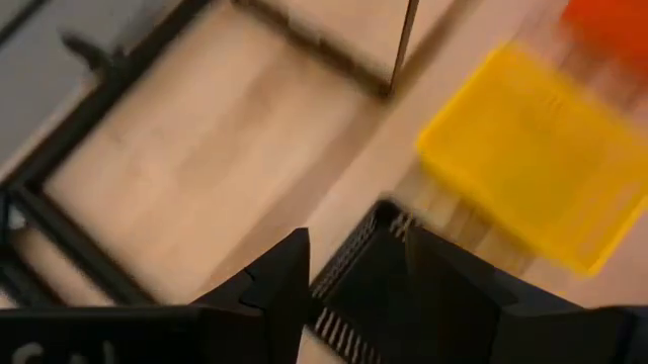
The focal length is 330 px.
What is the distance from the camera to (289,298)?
2.89 inches

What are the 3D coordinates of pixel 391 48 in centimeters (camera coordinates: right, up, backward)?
(6.2, 13.3, -31.5)

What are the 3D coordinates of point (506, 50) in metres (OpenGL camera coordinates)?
(0.170, 0.129, -0.308)

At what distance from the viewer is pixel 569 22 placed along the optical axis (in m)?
0.310

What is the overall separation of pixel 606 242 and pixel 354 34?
28.7 centimetres

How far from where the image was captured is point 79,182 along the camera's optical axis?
12.54 inches

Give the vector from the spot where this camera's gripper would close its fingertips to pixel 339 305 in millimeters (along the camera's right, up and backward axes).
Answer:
(1, -85, -172)

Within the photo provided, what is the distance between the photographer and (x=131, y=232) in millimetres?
307

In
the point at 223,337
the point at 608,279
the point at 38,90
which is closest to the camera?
the point at 223,337

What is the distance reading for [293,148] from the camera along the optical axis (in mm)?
309

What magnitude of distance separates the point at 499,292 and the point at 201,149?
301 millimetres

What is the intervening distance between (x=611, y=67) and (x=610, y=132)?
6.7cm

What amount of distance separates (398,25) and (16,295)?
0.432 metres

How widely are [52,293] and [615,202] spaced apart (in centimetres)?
50.4

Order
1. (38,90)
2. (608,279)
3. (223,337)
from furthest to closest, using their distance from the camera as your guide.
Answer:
(38,90), (608,279), (223,337)

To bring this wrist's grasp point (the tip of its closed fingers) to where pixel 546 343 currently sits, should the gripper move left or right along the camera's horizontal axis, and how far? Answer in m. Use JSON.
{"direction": "right", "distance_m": 0.022}

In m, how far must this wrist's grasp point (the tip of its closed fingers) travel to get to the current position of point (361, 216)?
0.185

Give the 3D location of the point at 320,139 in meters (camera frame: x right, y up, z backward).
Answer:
(-0.006, 0.043, -0.308)

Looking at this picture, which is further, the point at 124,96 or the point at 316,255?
the point at 124,96

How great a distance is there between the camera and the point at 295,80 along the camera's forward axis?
320mm

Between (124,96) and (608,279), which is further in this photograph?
(124,96)

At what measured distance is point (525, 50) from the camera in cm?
30.9

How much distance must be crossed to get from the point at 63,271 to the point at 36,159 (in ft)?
0.365

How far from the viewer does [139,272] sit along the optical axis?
30.0cm

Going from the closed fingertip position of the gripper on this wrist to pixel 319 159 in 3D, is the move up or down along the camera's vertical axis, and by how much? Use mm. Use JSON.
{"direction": "up", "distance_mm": 43}

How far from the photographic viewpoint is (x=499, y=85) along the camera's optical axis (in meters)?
0.302

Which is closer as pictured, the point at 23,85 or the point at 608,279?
the point at 608,279
